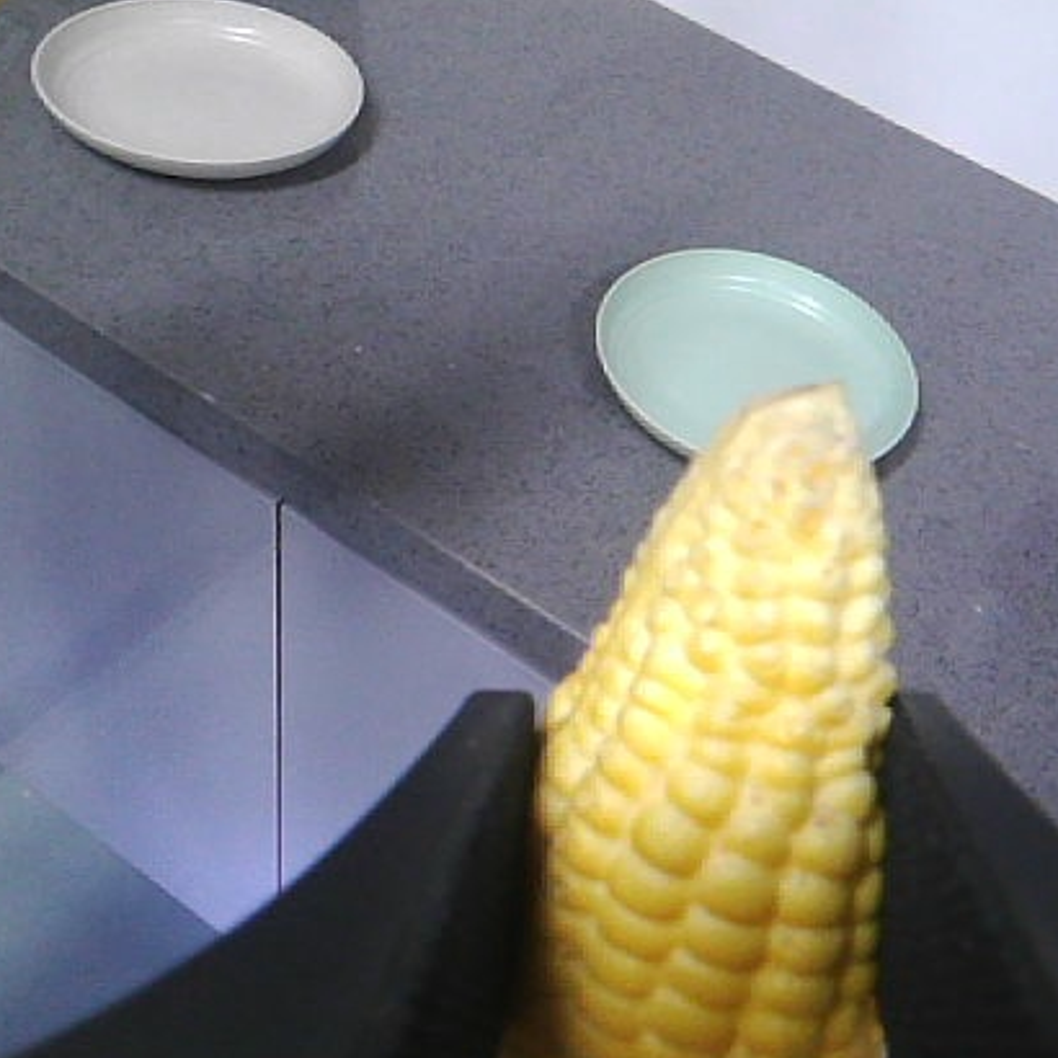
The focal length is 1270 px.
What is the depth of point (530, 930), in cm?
11.4
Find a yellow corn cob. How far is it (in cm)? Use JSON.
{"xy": [700, 958], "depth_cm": 10.7}
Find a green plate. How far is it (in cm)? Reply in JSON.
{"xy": [700, 329], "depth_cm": 78.9}
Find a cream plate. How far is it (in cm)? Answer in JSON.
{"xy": [174, 83], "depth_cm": 84.0}
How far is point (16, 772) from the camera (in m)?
1.231
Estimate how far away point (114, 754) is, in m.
1.065
